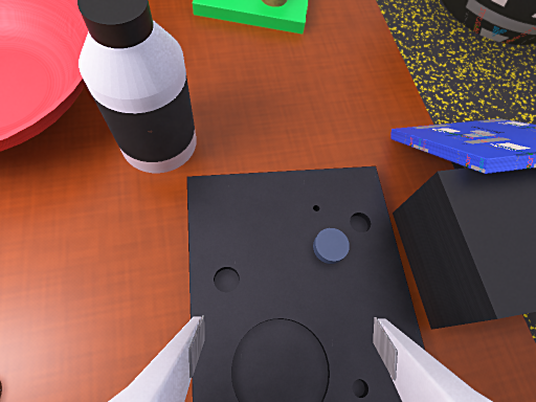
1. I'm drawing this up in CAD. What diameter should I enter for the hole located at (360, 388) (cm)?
1 cm
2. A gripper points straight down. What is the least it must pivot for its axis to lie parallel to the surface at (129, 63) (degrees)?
32 degrees
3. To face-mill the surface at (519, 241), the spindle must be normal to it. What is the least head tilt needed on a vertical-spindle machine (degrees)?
0 degrees
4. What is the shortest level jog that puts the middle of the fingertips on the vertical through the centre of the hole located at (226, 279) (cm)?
4 cm
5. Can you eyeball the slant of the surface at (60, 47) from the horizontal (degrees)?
36 degrees
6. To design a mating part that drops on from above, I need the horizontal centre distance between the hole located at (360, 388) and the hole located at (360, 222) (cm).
10 cm
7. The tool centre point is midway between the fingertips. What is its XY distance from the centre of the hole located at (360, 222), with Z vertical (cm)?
9 cm
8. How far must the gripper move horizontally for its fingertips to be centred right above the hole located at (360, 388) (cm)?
5 cm
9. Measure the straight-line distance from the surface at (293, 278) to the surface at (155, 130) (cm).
12 cm
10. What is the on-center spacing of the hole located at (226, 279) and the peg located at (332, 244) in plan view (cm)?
7 cm
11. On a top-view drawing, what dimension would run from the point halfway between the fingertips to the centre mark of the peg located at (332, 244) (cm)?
6 cm
